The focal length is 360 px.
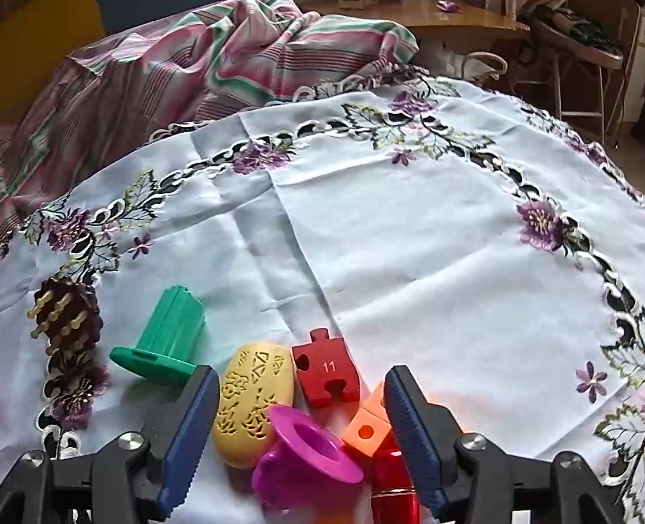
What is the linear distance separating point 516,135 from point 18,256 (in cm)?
61.1

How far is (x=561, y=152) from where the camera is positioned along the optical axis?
334 millimetres

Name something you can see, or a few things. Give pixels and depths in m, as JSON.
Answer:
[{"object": "magenta flanged cup", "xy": [309, 457], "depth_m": 0.131}, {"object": "brown pinecone-like brush", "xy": [67, 315], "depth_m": 0.206}, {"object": "embroidered white tablecloth", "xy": [424, 232], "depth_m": 0.274}, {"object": "green flanged peg", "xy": [165, 336], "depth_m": 0.197}, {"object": "orange block", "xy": [367, 428], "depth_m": 0.166}, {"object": "red cylinder", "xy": [396, 515], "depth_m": 0.130}]

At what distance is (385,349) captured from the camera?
0.701ft

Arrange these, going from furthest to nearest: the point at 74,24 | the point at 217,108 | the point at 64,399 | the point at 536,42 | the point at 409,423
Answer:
the point at 536,42 → the point at 74,24 → the point at 217,108 → the point at 64,399 → the point at 409,423

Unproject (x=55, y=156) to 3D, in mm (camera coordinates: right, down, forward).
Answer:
(-480, -200, 487)

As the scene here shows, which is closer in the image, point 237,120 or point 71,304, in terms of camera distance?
point 71,304

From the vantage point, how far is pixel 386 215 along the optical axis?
28.8 cm

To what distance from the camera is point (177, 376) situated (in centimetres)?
18.9

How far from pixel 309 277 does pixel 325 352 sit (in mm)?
68

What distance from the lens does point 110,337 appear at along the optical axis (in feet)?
0.769

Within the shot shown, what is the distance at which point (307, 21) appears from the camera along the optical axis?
488mm

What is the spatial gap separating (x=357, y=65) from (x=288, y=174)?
23.0 cm

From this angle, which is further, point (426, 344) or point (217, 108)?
point (217, 108)

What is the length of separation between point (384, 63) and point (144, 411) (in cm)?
49.3

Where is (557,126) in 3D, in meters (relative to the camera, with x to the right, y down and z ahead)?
(0.317, -0.184, 0.376)

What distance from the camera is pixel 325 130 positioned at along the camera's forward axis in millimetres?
383

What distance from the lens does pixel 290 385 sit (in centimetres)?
18.6
